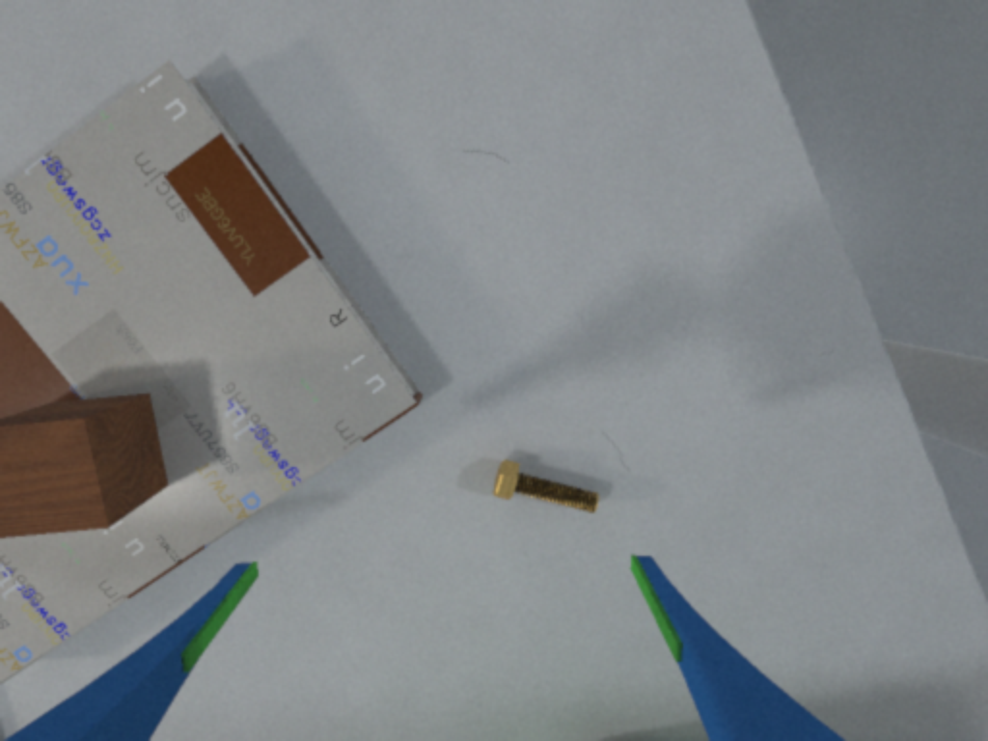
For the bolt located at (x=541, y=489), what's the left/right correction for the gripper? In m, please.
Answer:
right by 0.030
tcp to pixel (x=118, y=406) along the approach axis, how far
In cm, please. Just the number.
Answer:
4.1
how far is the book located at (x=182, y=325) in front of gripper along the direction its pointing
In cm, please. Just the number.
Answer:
5.8
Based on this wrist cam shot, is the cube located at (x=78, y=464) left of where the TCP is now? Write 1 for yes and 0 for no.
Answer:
1
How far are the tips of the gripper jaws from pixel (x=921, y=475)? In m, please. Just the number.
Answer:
0.188
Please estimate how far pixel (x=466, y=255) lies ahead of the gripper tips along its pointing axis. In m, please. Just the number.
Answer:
0.074
